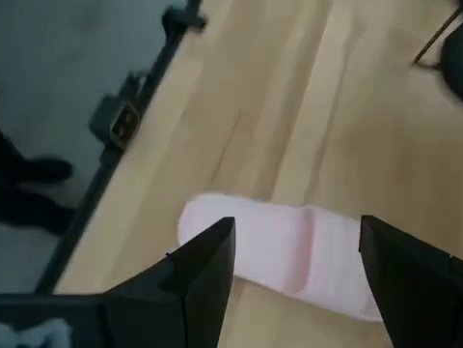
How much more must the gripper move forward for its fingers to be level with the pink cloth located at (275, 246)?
approx. 181 millimeters
